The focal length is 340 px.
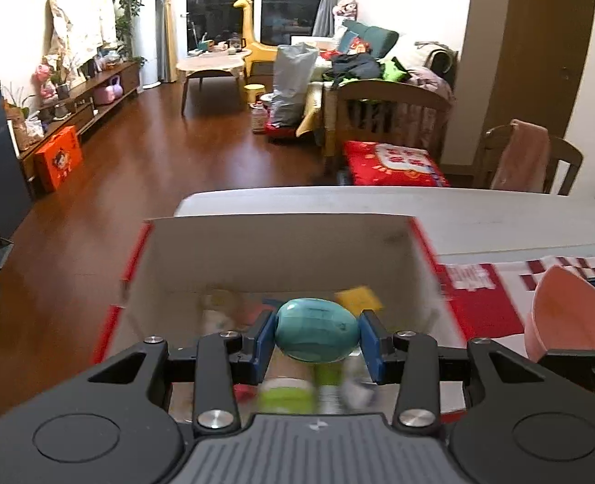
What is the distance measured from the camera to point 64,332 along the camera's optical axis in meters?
1.165

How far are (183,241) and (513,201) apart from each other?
0.608 metres

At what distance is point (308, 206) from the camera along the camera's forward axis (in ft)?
1.802

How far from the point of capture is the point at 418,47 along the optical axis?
6.071 ft

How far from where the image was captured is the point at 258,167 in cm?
222.8

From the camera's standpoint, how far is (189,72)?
2.785 meters

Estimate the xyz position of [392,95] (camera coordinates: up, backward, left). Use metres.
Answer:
(0.566, -1.202, -0.360)

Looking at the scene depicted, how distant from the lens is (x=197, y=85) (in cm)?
382.2

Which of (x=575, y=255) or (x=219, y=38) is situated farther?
(x=219, y=38)

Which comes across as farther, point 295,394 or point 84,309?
point 84,309

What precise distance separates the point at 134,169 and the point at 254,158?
871 millimetres

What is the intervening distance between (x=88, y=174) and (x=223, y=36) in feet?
9.941

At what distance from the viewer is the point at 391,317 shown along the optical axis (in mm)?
373

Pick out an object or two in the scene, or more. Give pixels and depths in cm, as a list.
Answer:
- green-capped bottle (284, 393): 26.0 cm
- smooth teal egg (316, 336): 13.6 cm
- open box (275, 247): 36.1 cm
- table (527, 219): 54.2 cm

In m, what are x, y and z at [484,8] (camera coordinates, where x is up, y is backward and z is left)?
(1.428, -1.502, -1.123)

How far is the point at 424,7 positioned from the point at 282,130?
149.8 centimetres

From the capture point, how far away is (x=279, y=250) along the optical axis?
14.31 inches

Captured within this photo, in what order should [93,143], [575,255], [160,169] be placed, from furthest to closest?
[93,143] → [160,169] → [575,255]
